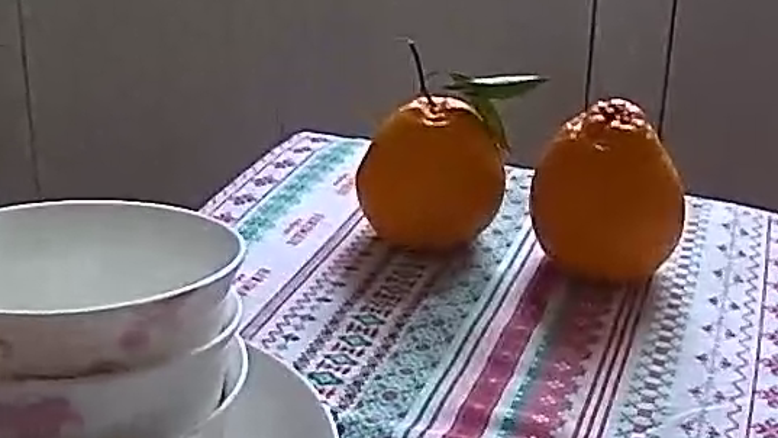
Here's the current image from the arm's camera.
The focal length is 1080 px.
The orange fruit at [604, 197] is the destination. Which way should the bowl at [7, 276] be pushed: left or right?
right
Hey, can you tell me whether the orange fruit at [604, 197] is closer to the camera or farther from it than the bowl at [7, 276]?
farther
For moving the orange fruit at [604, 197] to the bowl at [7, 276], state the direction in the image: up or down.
down
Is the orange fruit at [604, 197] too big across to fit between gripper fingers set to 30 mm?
yes
